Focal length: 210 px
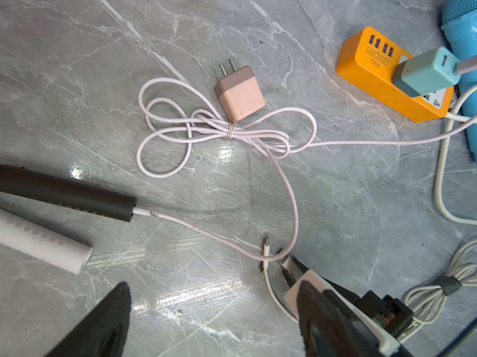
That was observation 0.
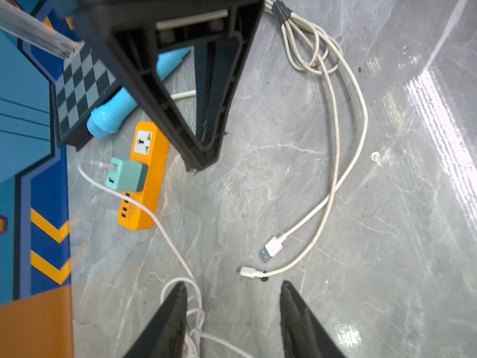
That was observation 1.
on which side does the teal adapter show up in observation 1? left
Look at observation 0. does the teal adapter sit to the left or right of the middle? right
